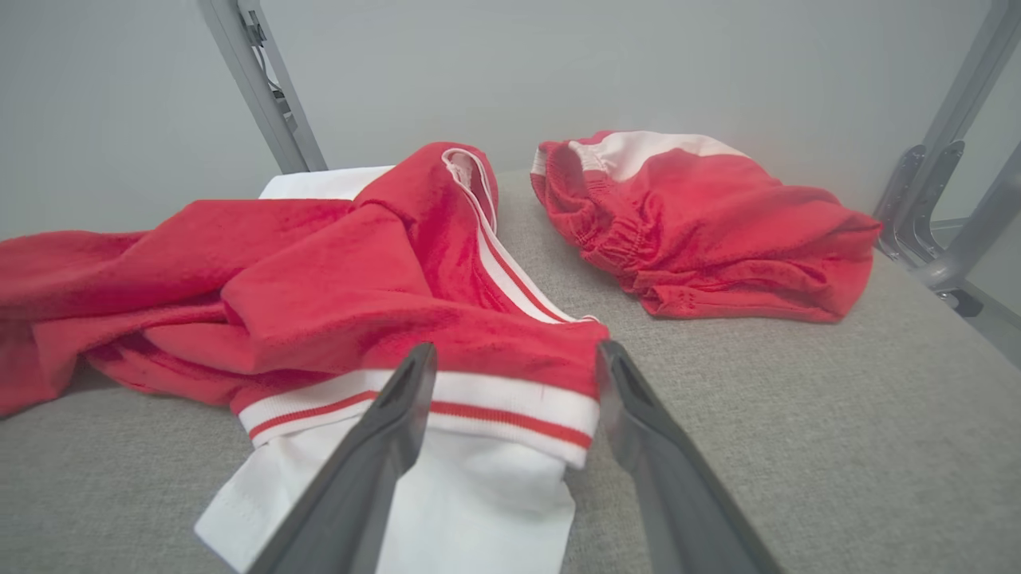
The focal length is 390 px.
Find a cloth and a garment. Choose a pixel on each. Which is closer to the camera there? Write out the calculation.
Cloth: at (728, 244), depth: about 19.5 cm
Garment: at (257, 309), depth: about 14.2 cm
Comparison: 14.2 < 19.5
Closer: garment
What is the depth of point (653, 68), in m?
0.53
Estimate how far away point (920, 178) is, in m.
0.57
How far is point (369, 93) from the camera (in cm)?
54.5
